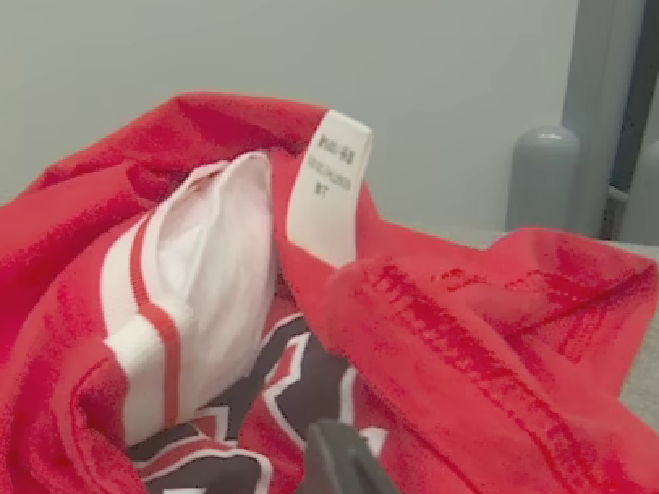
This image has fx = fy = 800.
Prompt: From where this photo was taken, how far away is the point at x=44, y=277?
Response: Around 21.1 cm

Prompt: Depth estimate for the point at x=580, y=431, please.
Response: Around 13.7 cm

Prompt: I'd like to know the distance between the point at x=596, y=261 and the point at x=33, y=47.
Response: Around 53.9 cm

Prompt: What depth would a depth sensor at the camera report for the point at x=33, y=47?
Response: Around 64.8 cm

